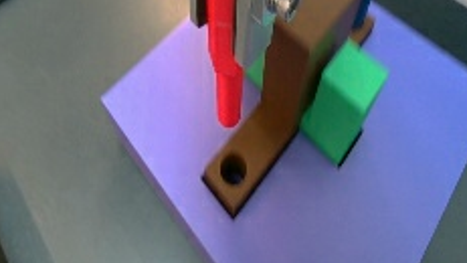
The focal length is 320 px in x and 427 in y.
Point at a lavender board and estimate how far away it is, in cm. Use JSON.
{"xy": [322, 255], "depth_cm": 20.1}
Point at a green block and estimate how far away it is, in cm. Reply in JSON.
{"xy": [352, 81], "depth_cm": 19.2}
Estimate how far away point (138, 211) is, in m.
0.274
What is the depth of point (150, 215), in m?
0.272
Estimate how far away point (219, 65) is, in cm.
16.4
